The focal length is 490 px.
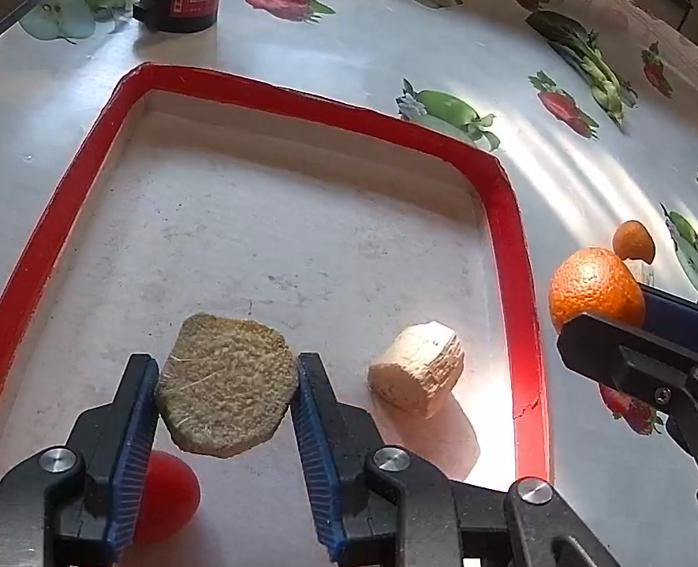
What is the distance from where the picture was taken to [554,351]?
0.242 m

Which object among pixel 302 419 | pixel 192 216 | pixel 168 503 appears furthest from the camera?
pixel 192 216

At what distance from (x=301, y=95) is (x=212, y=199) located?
0.233ft

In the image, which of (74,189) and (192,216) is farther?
(192,216)

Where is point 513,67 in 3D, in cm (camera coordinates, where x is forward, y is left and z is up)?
(40.9, -16.5, 19.3)

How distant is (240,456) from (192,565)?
4.4 cm

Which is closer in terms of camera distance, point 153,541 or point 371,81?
point 153,541

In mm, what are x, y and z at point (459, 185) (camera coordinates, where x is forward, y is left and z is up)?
(269, -65, 54)

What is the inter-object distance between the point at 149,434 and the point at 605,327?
124mm

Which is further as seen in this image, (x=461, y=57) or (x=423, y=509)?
(x=461, y=57)

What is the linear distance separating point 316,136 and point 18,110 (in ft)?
0.534

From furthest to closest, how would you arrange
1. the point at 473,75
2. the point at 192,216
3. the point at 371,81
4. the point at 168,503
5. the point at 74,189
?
the point at 473,75
the point at 371,81
the point at 192,216
the point at 74,189
the point at 168,503

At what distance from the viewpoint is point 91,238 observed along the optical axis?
0.600 ft

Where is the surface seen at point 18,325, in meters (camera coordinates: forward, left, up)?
(0.138, 0.112, -0.017)

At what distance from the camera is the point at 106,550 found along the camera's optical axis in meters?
0.062

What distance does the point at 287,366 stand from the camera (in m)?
0.110

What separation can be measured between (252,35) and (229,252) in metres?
0.191

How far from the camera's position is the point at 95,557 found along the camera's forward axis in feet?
0.201

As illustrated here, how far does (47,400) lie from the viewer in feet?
0.475

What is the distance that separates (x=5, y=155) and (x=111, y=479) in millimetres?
198

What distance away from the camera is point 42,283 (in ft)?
0.495

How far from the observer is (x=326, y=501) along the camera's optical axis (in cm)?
8.0

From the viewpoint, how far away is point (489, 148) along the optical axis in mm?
316
